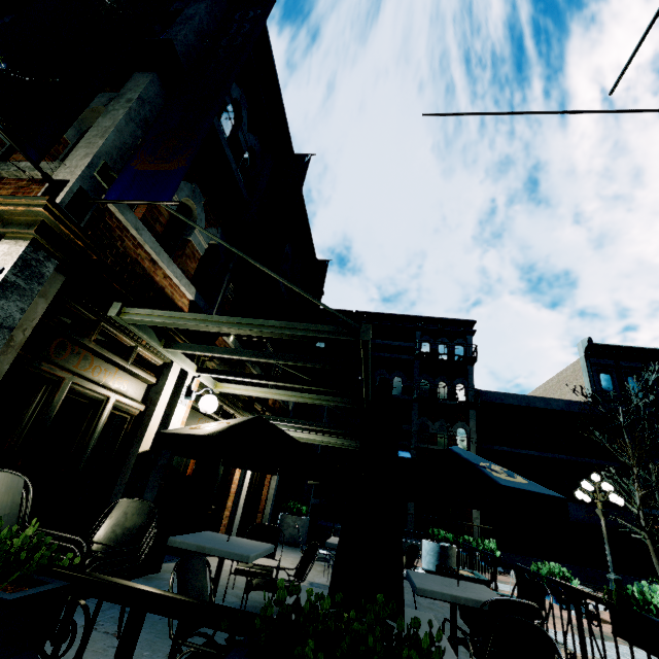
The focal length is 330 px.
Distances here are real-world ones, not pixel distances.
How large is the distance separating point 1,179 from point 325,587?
8.21m

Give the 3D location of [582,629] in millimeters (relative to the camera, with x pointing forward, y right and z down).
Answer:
(4324, 3317, 3939)

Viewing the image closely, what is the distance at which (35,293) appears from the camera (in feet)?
9.86

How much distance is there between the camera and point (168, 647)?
3.32 meters

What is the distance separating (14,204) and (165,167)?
133cm

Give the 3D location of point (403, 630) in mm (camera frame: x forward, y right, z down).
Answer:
(1313, 293, 1201)

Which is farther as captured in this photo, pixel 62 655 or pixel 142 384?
pixel 142 384

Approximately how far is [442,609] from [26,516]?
23.6ft

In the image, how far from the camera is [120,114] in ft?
12.4

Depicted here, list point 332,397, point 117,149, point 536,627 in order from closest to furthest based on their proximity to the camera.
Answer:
point 536,627
point 117,149
point 332,397

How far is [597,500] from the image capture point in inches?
423

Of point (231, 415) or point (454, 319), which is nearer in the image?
point (231, 415)

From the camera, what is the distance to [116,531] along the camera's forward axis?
12.1ft

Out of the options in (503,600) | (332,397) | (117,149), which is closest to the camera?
(503,600)

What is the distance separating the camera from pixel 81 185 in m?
3.35

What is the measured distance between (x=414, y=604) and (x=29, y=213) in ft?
27.8

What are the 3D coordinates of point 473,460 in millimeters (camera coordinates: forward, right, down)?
(4391, 1914, 1749)

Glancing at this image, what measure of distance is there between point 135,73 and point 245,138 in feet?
9.74

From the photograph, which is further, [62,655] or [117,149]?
[117,149]

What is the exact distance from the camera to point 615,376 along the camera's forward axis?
70.4ft

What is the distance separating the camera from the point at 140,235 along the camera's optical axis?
4.29 metres

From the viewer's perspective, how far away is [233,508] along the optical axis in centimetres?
812

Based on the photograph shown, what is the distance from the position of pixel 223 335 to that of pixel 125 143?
10.3 ft
